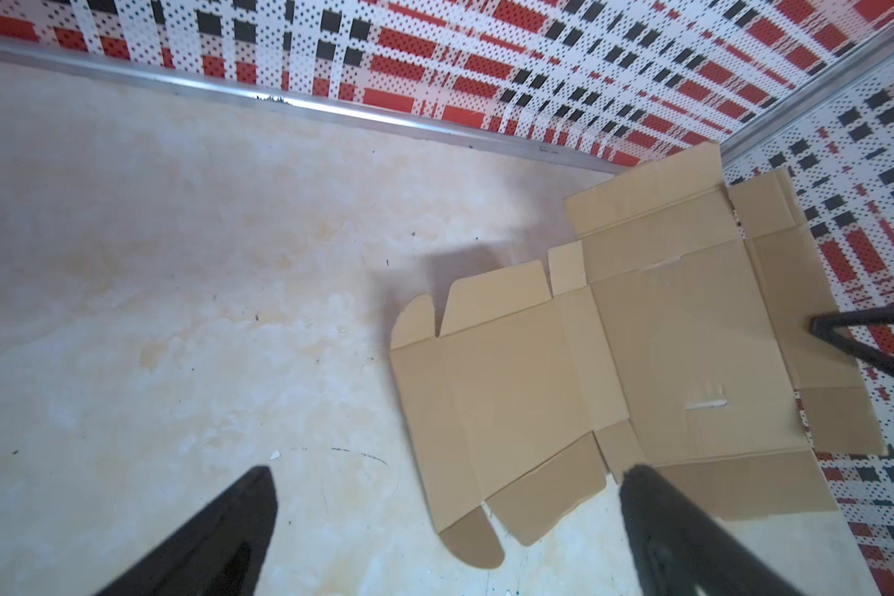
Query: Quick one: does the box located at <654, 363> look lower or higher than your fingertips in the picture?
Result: Higher.
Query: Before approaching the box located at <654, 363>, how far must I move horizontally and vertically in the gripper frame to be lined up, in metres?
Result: Right: 0.217 m; down: 0.152 m.
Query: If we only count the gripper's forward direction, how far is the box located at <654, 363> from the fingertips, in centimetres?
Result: 23.8 cm.
